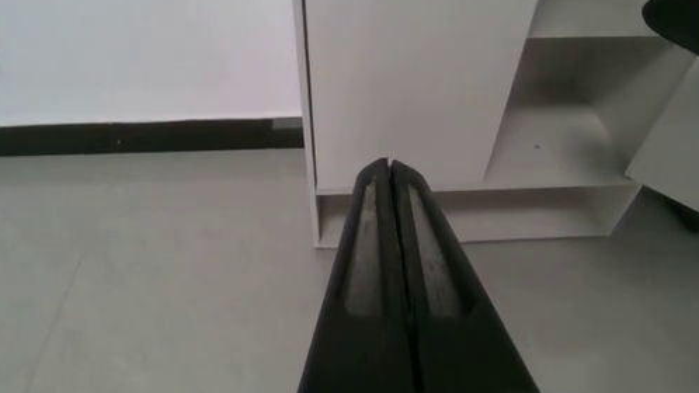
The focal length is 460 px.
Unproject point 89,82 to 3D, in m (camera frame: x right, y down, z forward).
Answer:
(-0.408, -0.179, 0.716)

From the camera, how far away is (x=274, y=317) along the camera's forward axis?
23.58 inches

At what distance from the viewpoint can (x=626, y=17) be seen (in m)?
0.51

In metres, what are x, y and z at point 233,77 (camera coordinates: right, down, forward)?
(-0.184, -0.188, 0.727)

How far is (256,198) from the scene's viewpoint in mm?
738

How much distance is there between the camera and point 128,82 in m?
0.72

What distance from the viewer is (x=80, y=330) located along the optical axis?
1.915 ft

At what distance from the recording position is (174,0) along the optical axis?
643mm

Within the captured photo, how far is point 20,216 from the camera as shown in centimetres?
70.7

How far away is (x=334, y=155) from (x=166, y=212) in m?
0.33

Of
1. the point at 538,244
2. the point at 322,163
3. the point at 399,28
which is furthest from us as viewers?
the point at 538,244

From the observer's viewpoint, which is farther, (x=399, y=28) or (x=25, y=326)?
(x=25, y=326)

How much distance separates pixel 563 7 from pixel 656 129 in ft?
0.62

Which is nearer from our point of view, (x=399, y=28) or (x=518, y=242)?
(x=399, y=28)

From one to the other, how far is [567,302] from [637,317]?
0.302 feet

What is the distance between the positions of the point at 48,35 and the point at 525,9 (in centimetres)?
65.3

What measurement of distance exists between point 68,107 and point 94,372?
1.426 feet

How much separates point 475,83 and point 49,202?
668 mm

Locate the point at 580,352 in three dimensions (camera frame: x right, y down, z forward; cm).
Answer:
(29.2, 19.8, 57.1)

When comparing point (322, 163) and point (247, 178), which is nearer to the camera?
point (322, 163)

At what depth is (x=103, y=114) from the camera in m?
0.76

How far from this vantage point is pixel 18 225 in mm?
695

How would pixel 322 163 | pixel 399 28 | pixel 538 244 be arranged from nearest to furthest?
pixel 399 28, pixel 322 163, pixel 538 244
